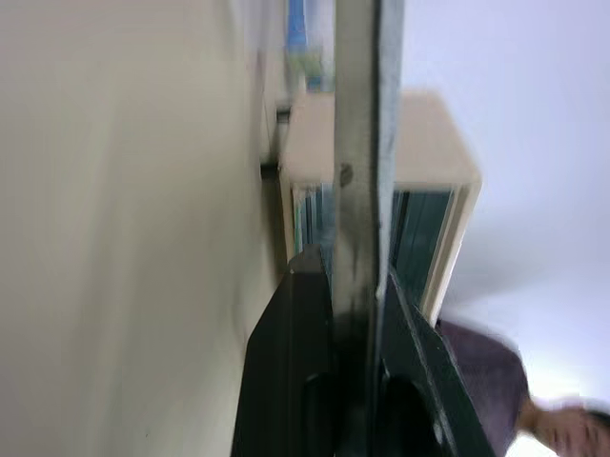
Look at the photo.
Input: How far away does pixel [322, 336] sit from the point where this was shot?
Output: Estimated at 6.4 centimeters.
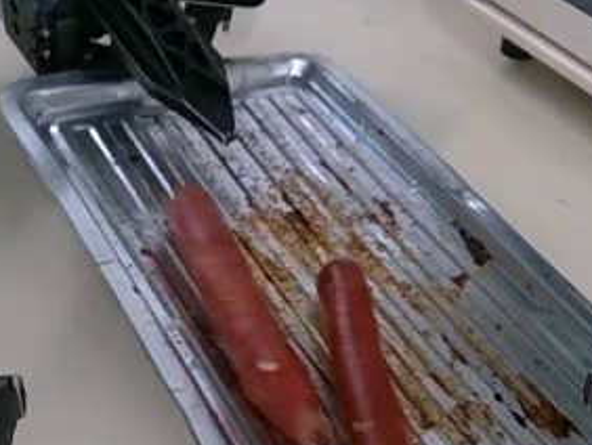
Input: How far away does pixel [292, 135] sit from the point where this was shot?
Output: Estimated at 35.8 centimeters.
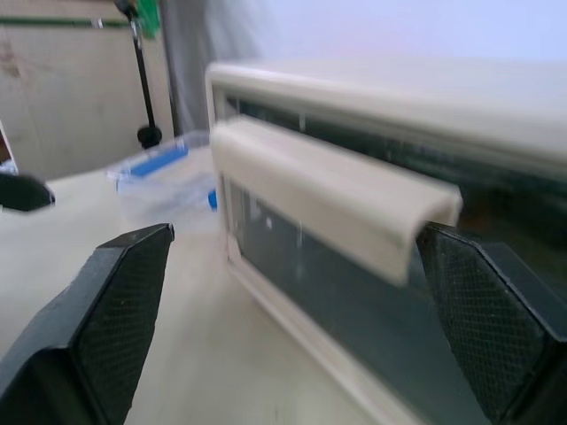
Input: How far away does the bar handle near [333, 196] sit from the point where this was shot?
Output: Estimated at 11.9 centimeters.
